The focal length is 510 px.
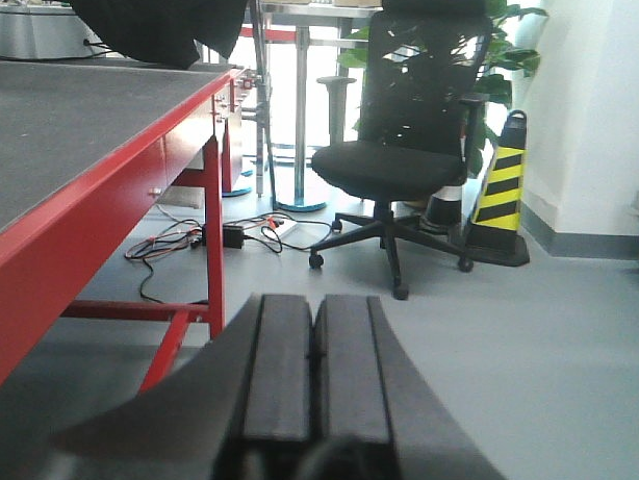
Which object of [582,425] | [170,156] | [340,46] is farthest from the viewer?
[340,46]

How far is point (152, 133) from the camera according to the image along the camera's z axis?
2.617 ft

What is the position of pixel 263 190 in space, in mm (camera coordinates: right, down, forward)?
(-317, -286, 2885)

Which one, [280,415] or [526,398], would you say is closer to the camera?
[280,415]

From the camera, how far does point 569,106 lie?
212.6cm

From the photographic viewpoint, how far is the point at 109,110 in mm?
846

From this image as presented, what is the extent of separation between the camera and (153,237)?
2.220m

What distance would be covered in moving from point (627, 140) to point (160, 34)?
5.802 ft

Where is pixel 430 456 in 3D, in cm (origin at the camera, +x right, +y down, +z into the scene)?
(1.5, 2.9, 7.0)

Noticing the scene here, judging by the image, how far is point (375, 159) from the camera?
1.879 m

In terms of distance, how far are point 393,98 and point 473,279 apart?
79.9cm

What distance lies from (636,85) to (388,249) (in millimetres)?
1110

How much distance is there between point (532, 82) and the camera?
245.6 centimetres

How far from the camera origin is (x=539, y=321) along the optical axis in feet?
5.830

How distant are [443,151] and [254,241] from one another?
0.896 metres

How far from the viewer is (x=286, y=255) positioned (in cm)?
214.7

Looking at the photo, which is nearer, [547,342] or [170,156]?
[170,156]
